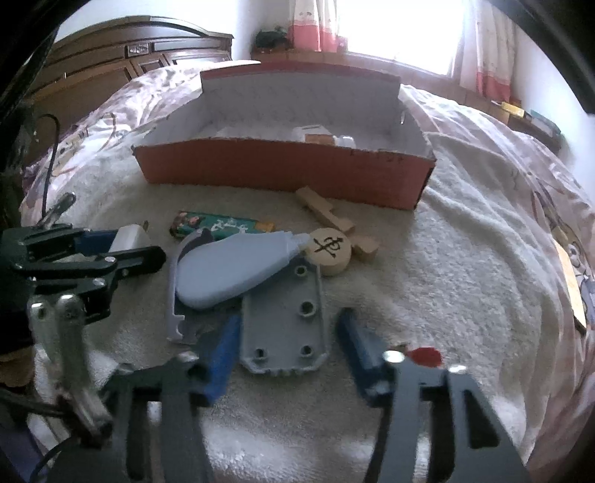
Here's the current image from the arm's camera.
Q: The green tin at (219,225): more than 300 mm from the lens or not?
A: Nope.
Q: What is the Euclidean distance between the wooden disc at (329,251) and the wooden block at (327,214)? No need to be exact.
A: 34 mm.
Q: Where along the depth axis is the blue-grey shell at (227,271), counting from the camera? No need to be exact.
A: 120 mm.
